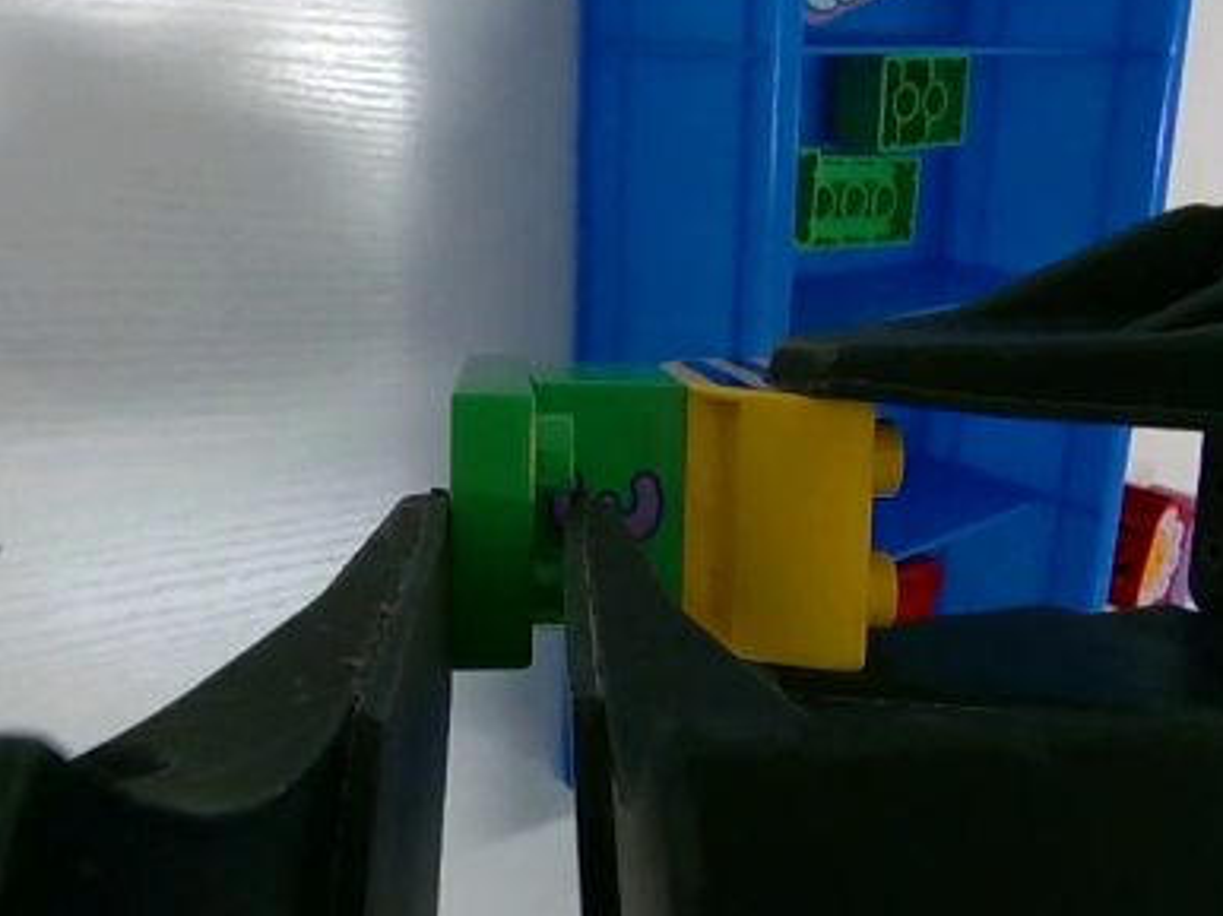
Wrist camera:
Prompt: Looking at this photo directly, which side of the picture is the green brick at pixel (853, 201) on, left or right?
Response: right

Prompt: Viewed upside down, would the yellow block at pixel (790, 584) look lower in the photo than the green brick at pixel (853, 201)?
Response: no

